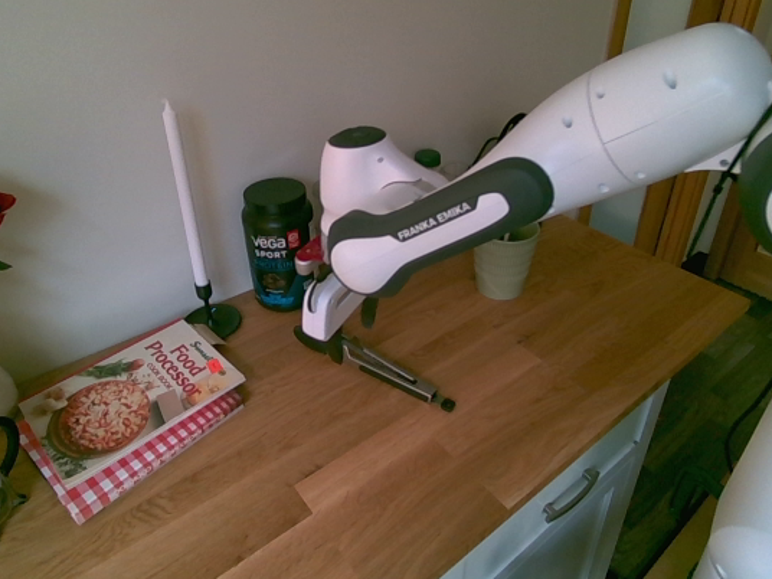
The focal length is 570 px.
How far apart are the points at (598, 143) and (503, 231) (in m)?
0.107
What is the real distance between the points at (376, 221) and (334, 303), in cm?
19.7
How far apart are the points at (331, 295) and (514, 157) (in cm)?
32.1
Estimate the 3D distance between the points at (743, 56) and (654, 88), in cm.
5.8
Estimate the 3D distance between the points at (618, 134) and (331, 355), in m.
0.529
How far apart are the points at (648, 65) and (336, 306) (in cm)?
45.9
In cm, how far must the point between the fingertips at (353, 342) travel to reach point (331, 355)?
5.1
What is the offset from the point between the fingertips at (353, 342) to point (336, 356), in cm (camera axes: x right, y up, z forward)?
-2.3, -1.2, -4.5
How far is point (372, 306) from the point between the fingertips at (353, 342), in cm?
6.2
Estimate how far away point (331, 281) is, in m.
0.729
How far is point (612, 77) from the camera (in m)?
0.452
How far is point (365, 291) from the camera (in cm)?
60.2
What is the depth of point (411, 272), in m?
0.571
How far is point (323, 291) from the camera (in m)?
0.716
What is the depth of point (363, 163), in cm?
65.1
